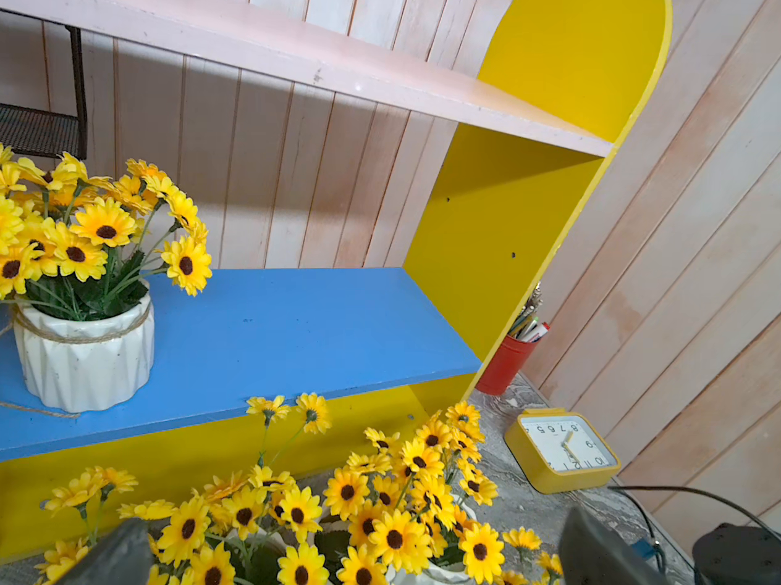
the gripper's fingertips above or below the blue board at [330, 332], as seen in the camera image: below
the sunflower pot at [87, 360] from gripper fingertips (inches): 10.5
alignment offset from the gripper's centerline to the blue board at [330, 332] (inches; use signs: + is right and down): -1.1, 6.3
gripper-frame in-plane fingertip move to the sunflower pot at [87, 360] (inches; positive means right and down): -7.3, 3.2
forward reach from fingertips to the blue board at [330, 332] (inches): 13.2
